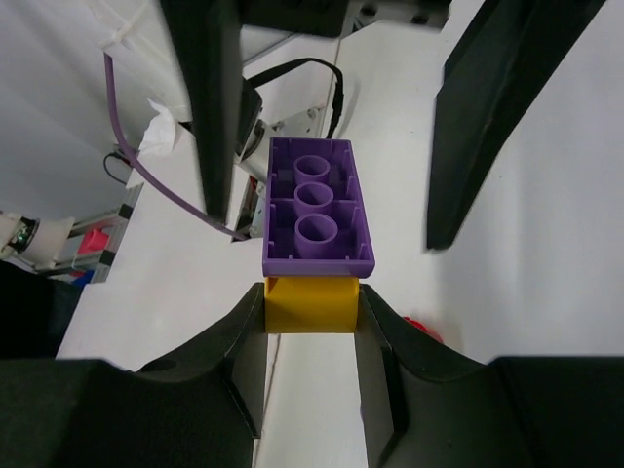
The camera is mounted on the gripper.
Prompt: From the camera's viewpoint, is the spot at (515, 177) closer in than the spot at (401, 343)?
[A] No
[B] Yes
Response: A

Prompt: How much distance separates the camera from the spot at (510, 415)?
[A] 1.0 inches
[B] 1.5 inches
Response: B

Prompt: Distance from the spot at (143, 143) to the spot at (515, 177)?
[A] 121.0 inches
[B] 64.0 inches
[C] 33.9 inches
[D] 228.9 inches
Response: C

